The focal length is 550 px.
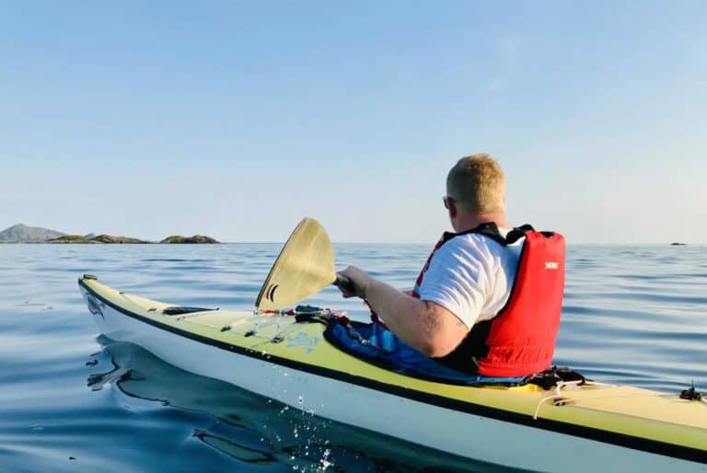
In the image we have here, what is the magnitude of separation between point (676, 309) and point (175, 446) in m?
8.42

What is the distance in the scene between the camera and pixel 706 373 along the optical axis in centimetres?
519

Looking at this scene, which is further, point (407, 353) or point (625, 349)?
point (625, 349)

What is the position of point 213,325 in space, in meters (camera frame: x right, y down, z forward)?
(-1.20, 0.76, 4.73)

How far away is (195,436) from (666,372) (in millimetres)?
4346

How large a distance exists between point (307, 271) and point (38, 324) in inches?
225

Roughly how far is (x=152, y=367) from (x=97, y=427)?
1.33m

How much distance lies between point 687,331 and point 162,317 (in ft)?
21.2

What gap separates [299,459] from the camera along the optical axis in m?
3.20

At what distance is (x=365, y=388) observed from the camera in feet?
11.1

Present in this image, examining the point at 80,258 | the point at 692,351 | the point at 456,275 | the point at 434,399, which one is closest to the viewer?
the point at 456,275

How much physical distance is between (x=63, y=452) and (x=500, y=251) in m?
2.83

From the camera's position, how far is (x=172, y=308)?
5539 mm

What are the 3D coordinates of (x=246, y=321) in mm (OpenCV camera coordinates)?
(-917, 728, 4715)

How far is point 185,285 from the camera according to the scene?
12078mm

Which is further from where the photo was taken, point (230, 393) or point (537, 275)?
point (230, 393)

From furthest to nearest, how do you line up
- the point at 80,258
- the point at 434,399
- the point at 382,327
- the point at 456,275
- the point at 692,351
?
1. the point at 80,258
2. the point at 692,351
3. the point at 382,327
4. the point at 434,399
5. the point at 456,275

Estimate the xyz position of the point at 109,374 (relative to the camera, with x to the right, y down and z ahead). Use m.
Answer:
(-2.24, 1.26, 5.05)

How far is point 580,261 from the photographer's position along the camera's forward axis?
2306 cm

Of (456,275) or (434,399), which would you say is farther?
(434,399)

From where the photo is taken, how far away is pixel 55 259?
75.7 feet

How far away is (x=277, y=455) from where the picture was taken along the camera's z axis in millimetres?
3252

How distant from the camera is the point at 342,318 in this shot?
4.27m
